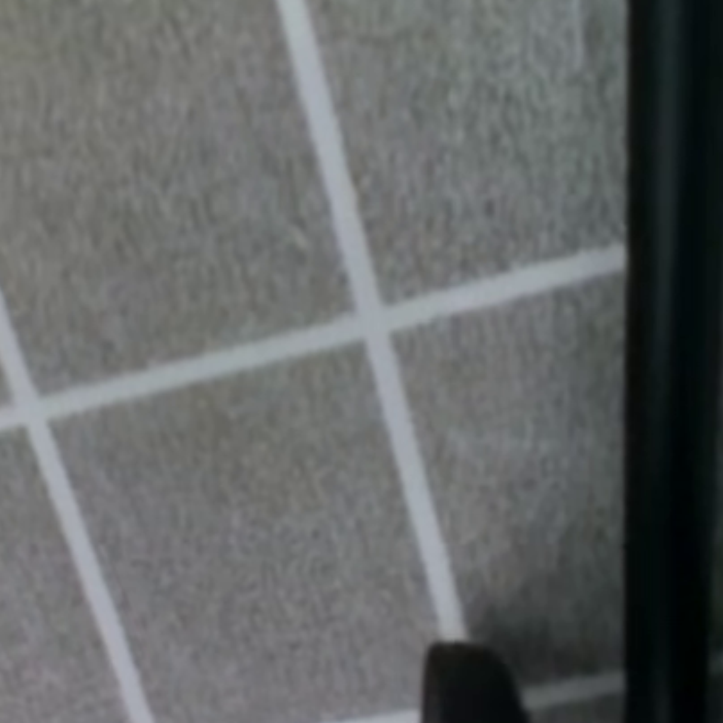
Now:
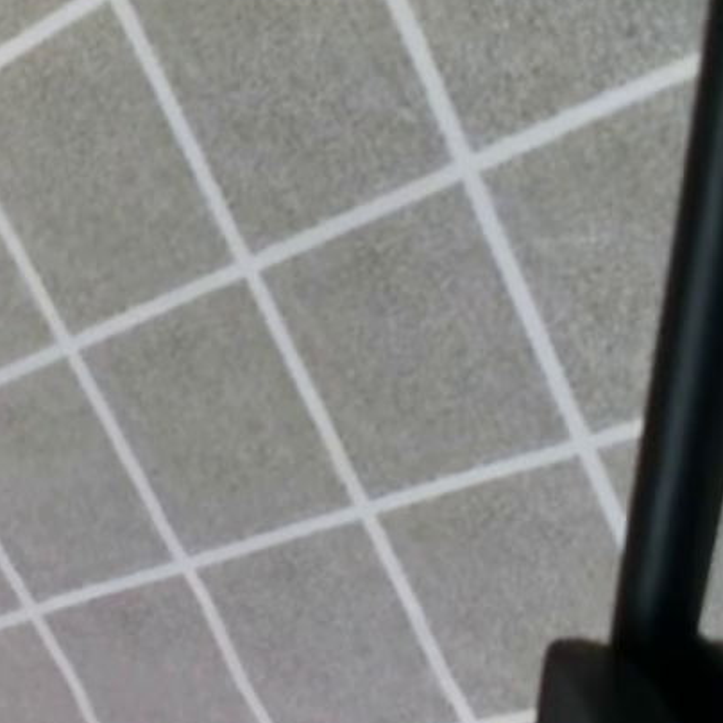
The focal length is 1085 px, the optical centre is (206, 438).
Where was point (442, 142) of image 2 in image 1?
[345, 283]
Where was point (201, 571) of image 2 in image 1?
out of view
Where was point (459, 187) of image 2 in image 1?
[359, 349]
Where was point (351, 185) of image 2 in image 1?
[205, 321]
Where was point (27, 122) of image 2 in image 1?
out of view
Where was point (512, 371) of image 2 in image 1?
[394, 602]
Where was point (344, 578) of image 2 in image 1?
out of view
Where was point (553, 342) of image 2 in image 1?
[454, 572]
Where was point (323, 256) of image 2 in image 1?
[149, 413]
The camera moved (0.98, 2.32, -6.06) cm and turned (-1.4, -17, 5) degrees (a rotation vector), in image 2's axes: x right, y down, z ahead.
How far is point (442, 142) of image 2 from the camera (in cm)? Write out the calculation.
In image 1: (345, 283)
Lens distortion: small
Corrected for the turn = (345, 283) rotated by (1.4, 17, -5) degrees = (680, 214)
Disparity in x = 680 - 442 = 238 px
Pixels from centre = 680 - 206 = 474 px
Depth = (focal length * move right - pixels from centre * move ahead) / disparity = (1085 * 0.98 - 474 * (-6.06)) / 238 = (1063.3 - (-2872.44)) / 238 = 3935.74 / 238 = 16.5 cm
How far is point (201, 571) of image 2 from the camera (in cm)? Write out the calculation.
In image 1: out of view, so can't triangulate
Estimated depth: about 21.0 cm
